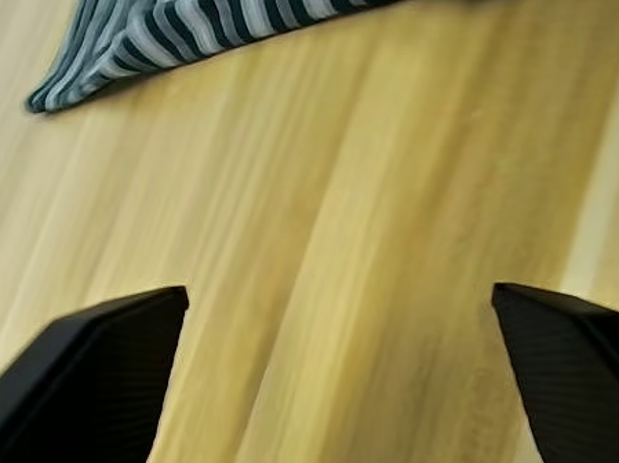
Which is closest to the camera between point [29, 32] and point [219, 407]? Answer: Point [219, 407]
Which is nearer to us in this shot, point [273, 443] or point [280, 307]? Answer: Point [273, 443]
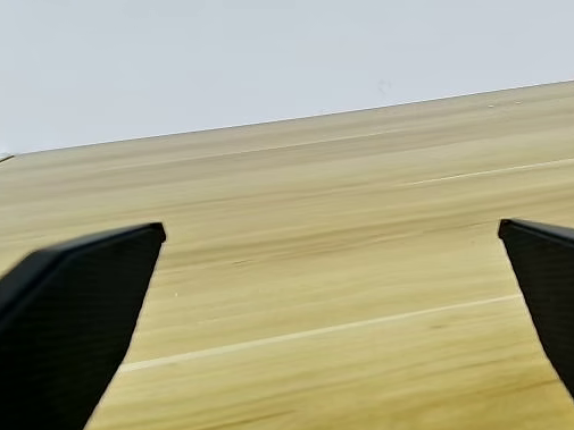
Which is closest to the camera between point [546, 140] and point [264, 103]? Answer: Point [546, 140]
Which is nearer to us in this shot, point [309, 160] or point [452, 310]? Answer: Point [452, 310]
